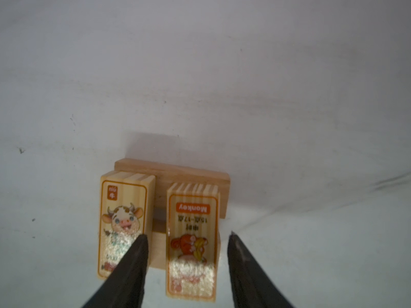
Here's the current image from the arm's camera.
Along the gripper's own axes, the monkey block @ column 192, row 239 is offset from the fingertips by 4 millimetres to the right, 2 millimetres up and 1 millimetre forward.
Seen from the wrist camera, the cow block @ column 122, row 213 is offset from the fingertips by 36 millimetres to the left.
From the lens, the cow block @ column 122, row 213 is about 99 millimetres away.
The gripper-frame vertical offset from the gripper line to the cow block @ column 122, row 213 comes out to 11 millimetres up.
